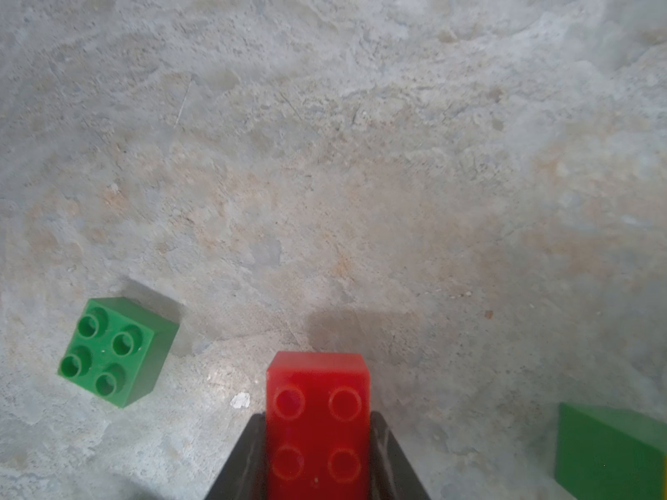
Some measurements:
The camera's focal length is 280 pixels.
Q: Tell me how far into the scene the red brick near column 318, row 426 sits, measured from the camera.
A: 8.2 cm or so.
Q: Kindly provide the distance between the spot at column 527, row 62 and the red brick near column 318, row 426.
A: Around 17.3 cm, point to point.
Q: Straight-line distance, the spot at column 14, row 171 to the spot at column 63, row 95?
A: About 4.5 cm apart.
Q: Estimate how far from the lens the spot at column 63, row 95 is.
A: About 14.2 cm.
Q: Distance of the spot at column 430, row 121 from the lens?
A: About 13.9 cm.
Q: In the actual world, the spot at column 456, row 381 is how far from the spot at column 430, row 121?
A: About 11.2 cm apart.
